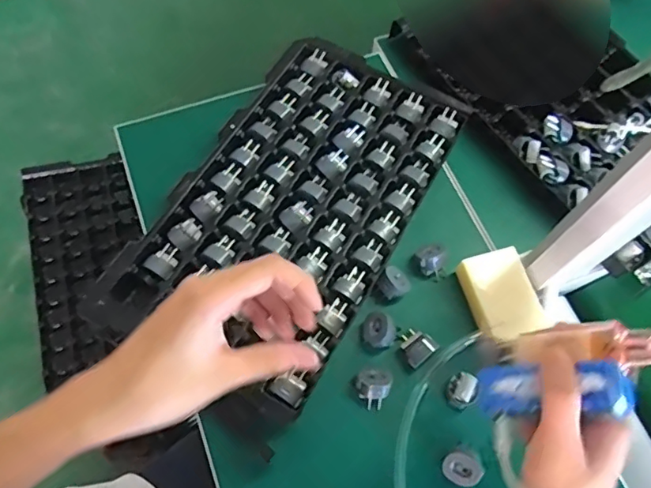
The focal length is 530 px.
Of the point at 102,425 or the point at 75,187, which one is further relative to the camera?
the point at 75,187

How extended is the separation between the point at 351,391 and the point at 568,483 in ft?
0.645

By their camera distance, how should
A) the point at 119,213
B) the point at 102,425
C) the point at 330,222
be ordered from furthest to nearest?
the point at 119,213, the point at 330,222, the point at 102,425

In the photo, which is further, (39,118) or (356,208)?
(39,118)

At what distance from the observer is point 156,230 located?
460 mm

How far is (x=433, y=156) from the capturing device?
1.678 ft

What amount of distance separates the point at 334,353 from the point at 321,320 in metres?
0.034

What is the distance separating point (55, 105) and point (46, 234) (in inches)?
38.98

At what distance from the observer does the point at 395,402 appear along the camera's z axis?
1.413 ft

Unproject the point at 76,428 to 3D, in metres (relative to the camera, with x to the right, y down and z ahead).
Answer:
(-0.128, 0.095, 0.270)

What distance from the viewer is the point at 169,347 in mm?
277

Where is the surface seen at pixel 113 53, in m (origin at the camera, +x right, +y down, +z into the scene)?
(-0.638, -0.574, 1.586)

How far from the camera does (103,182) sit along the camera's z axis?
2.659ft

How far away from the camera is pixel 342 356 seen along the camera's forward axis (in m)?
0.450

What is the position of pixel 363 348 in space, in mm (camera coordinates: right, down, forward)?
(33, 90, 453)

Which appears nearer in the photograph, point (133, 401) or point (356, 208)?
point (133, 401)

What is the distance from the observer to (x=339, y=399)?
434mm

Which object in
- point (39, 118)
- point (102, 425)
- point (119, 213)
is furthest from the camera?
point (39, 118)

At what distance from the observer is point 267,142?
0.511 metres

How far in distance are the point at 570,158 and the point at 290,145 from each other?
272 mm

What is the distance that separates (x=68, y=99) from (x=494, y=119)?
4.811 ft

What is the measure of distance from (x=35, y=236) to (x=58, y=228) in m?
0.033

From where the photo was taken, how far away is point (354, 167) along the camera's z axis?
49.8 cm
